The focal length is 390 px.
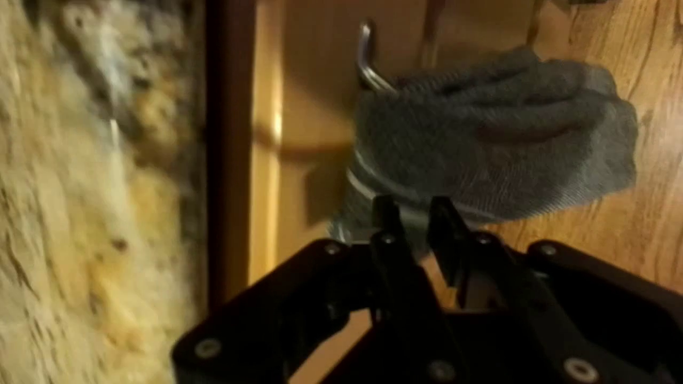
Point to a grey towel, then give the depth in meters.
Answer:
[470,133], 0.192 meters

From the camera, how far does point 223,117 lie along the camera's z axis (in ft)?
0.435

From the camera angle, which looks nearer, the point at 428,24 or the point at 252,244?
the point at 252,244

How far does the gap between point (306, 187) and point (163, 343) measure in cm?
9.0

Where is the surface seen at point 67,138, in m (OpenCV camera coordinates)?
(-0.068, -0.013, 0.098)

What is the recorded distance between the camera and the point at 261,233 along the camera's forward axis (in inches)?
6.46

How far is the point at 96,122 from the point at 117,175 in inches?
0.52

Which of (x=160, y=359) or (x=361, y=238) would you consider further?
(x=361, y=238)

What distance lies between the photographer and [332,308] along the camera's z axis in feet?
0.399

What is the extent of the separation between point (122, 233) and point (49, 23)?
0.171 feet

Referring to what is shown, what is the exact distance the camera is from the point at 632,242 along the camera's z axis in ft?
2.601

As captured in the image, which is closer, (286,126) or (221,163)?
(221,163)

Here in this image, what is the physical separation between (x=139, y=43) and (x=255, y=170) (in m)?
0.068

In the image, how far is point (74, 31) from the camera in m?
0.088

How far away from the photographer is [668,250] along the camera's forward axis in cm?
76.1

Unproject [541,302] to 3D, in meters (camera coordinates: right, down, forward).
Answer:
(0.046, 0.026, 0.090)

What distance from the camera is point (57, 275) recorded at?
0.410 ft

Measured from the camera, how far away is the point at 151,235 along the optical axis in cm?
10.5
